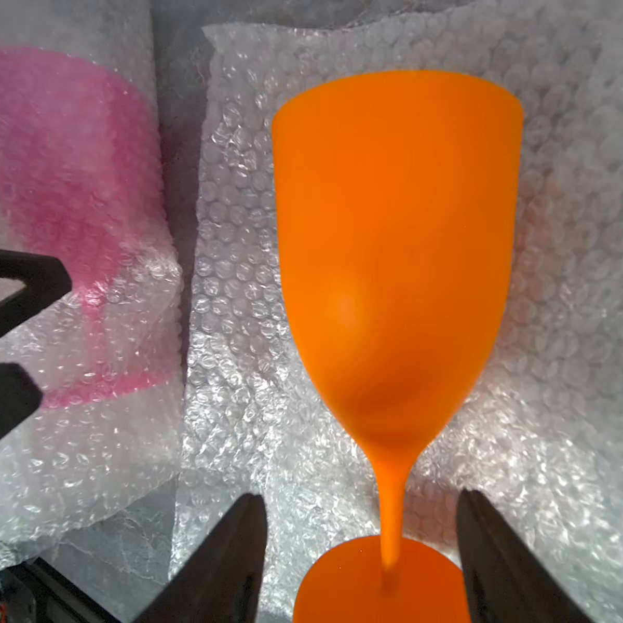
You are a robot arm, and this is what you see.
What is the separation between the fingertips and the stem at pixel (390, 513)? Tell me briefly.
The Euclidean distance from the gripper fingertips to the stem at pixel (390, 513) is 0.8 in.
